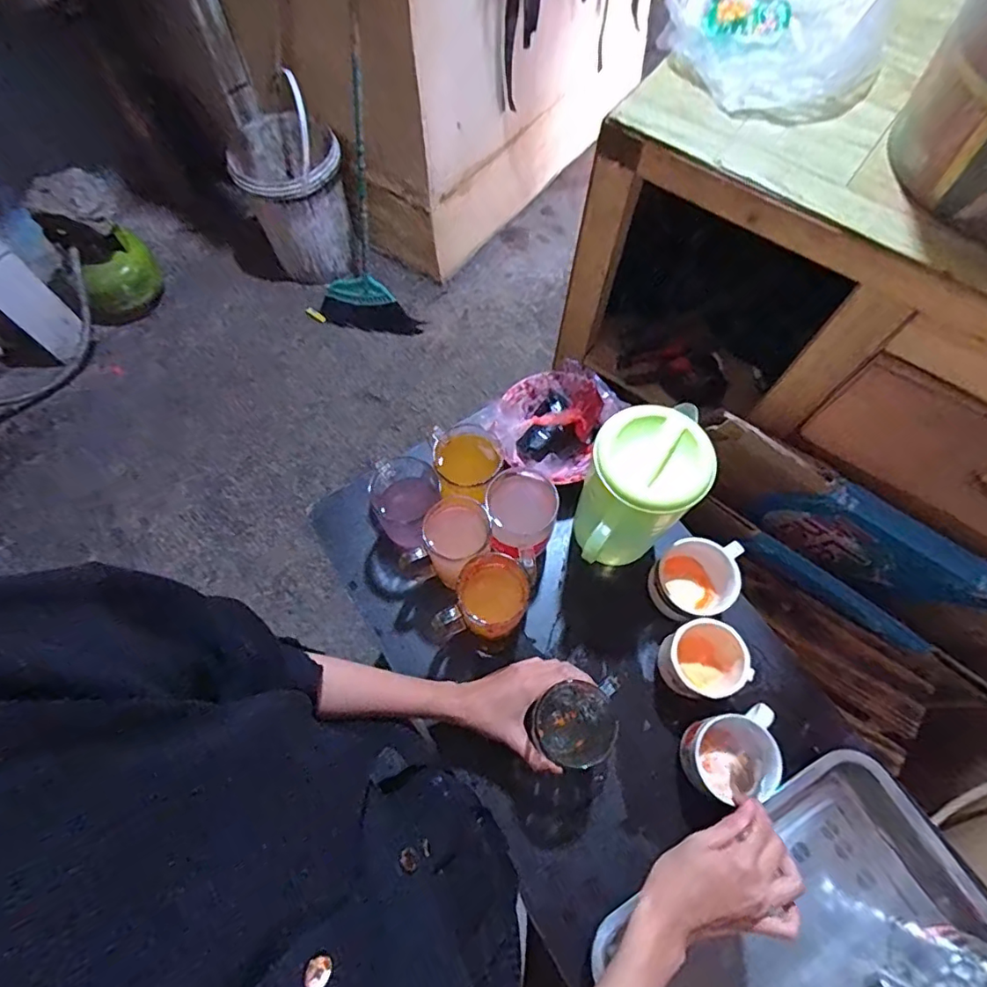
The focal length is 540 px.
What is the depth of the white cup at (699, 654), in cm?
58.3
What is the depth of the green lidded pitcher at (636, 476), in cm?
57.7
